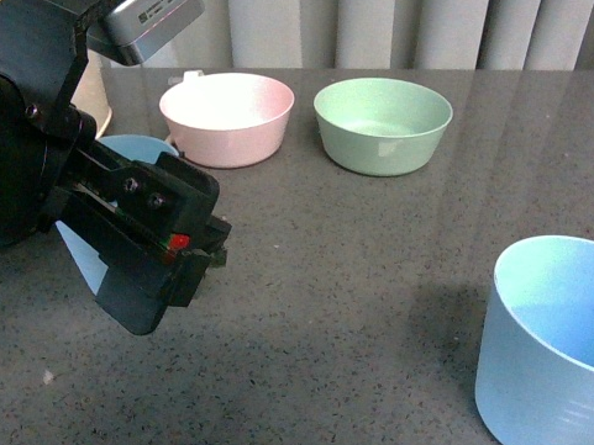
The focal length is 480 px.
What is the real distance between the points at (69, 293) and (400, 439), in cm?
20.8
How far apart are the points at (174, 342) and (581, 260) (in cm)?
21.1
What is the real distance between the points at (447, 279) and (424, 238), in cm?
3.9
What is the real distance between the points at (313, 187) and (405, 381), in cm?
18.4
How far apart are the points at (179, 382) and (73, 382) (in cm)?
5.6
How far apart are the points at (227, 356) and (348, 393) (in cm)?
6.7
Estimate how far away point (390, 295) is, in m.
0.302
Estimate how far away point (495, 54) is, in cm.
60.6
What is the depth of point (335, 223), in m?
0.361
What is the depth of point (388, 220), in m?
0.365
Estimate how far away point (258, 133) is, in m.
0.420
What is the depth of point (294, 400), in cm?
24.4
